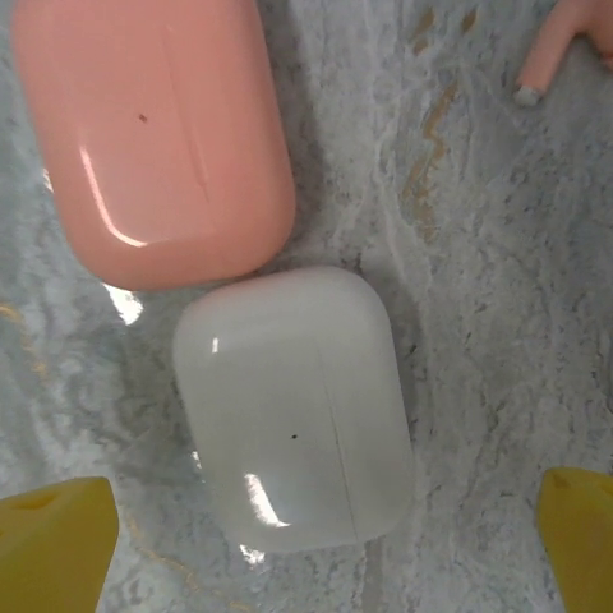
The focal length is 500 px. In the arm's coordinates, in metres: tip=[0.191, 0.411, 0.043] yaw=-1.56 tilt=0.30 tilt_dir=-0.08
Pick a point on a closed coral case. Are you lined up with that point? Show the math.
Closed coral case: pixel (155, 134)
Going straight down, the gripper lands at: (325, 480)
Error right in the image ≈ -0.029 m
Error up in the image ≈ 0.066 m
Image right, in the arm's axes = (cos(yaw), sin(yaw)) = (cos(-1.56), sin(-1.56)) = (0.011, -1.000)
Image up, in the arm's axes = (-sin(yaw), cos(yaw)) = (1.000, 0.011)
Move = error right · image right + error up · image up = -0.029 · (0.011, -1.000) + 0.066 · (1.000, 0.011) = (0.066, 0.030) m
Target = tip + move = (0.191, 0.411) + (0.066, 0.030) = (0.257, 0.441) m
Length of the move = √(0.066² + 0.030²) = 0.072 m
Lined up (within 0.02 m)? 0.072 ≥ 0.02, so no
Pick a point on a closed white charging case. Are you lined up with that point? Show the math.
Closed white charging case: pixel (294, 409)
Going straight down, the gripper lands at: (325, 480)
Error right in the image ≈ -0.006 m
Error up in the image ≈ 0.015 m
Image right, in the arm's axes = (cos(yaw), sin(yaw)) = (cos(-1.56), sin(-1.56)) = (0.011, -1.000)
Image up, in the arm's axes = (-sin(yaw), cos(yaw)) = (1.000, 0.011)
Move = error right · image right + error up · image up = -0.006 · (0.011, -1.000) + 0.015 · (1.000, 0.011) = (0.015, 0.006) m
Target = tip + move = (0.191, 0.411) + (0.015, 0.006) = (0.206, 0.417) m
Length of the move = √(0.015² + 0.006²) = 0.016 m
Lined up (within 0.02 m)? 0.016 < 0.02, so yes
